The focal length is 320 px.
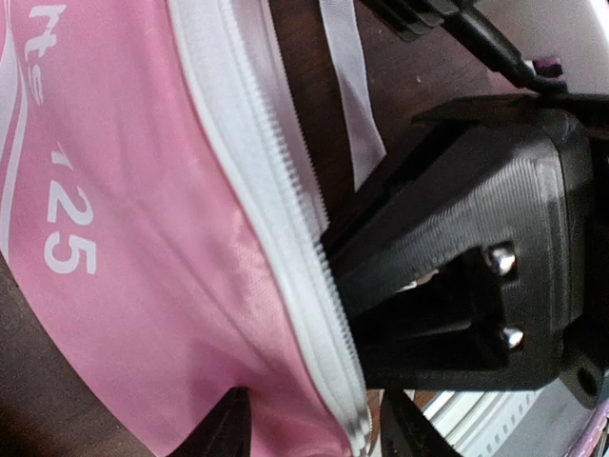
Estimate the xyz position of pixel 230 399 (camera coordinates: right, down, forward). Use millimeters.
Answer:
(-23, 45, 80)

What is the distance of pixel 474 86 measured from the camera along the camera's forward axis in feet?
0.516

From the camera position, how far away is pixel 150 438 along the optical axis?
0.352 feet

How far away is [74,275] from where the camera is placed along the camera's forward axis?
88mm

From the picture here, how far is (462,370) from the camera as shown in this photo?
0.067m

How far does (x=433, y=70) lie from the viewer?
14.5 centimetres

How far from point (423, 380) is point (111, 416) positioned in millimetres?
123

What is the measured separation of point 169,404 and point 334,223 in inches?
3.76

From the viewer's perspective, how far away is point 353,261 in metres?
0.062

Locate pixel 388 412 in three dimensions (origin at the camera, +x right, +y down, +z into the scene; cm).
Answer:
(2.0, 4.6, 7.5)

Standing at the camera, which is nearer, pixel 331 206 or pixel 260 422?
pixel 260 422

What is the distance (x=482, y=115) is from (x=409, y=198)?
3.0 centimetres

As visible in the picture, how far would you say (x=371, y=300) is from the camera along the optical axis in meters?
0.062

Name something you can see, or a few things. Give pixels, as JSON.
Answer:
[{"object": "pink bag", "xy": [134, 248]}]

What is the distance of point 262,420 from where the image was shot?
93 millimetres

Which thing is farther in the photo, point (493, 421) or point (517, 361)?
point (493, 421)

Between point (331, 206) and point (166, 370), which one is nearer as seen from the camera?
point (166, 370)

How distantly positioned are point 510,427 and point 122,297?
0.298 meters
